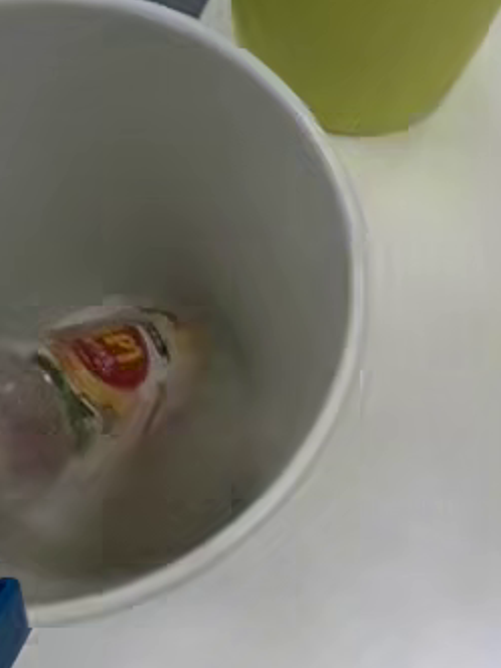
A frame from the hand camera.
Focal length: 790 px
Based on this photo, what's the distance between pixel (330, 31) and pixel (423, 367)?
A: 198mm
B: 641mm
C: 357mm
A
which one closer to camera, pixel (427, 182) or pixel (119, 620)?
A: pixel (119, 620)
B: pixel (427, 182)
A
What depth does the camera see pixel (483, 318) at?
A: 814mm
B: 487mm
B
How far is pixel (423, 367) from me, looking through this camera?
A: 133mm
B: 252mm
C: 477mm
C
